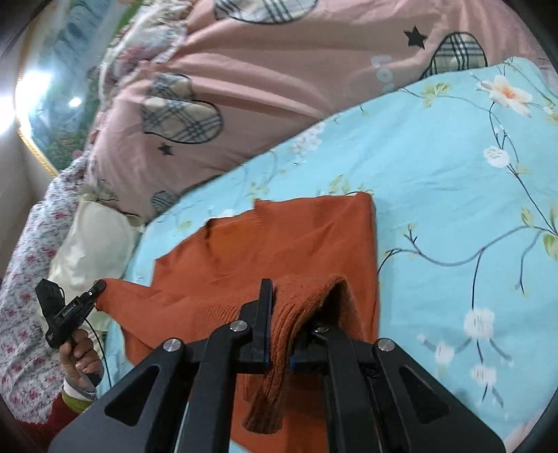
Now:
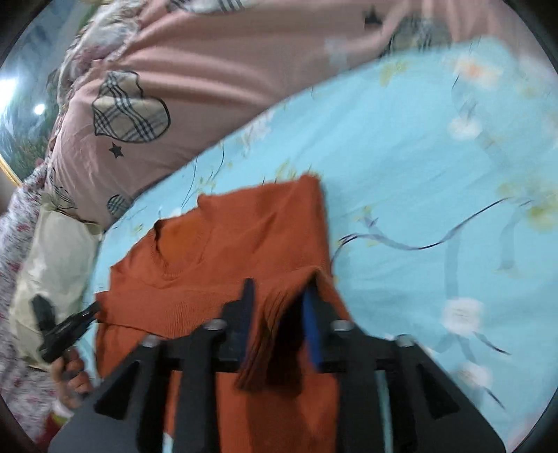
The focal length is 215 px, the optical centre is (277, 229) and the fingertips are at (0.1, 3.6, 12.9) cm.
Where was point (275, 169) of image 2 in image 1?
[330, 182]
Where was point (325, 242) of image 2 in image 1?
[374, 253]
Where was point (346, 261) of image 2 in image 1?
[391, 270]
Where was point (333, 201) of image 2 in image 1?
[382, 216]
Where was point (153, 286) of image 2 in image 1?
[202, 282]
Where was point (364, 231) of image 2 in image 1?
[408, 246]
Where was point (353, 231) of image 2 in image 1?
[398, 245]
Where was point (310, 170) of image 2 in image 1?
[363, 187]
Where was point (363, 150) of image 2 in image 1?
[409, 171]
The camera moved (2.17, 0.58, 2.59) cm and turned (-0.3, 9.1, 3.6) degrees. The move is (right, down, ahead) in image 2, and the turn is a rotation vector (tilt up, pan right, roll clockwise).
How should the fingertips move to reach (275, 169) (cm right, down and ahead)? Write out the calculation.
In image 1: (330, 182)
Lens distortion: too large to triangulate
Estimated depth: about 24.8 cm
Right of the camera: about -0.2 cm
Down from the camera: about -7.1 cm
Offset = (right, down, depth) - fingertips = (-0.2, -7.1, 24.8) - (0.1, 3.6, 12.9) = (-0.3, -10.7, 11.9) cm
Between the fingers? no
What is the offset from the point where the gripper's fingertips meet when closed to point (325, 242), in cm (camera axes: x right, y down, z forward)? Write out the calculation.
In image 1: (374, 253)
Lens distortion: too large to triangulate
Estimated depth: about 16.4 cm
Right of the camera = (x - centre x) * depth / focal length = (325 - 277) * 16.4 / 215 = 3.7 cm
Down from the camera = (y - centre y) * depth / focal length = (242 - 229) * 16.4 / 215 = 1.0 cm
Offset = (right, down, depth) - fingertips = (3.7, 1.0, 16.4) - (0.1, 3.6, 12.9) = (3.6, -2.6, 3.5) cm
Between the fingers? no
